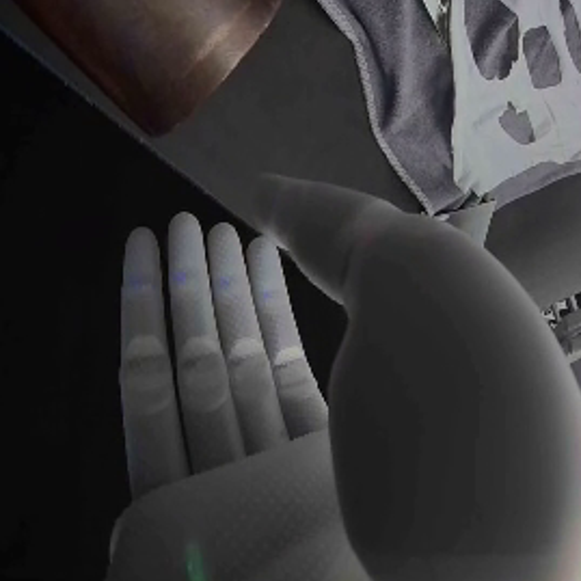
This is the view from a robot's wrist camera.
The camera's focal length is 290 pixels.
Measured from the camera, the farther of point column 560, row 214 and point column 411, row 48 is point column 560, row 214.
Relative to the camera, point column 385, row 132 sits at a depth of 20 centimetres.
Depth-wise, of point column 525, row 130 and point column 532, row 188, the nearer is point column 525, row 130.
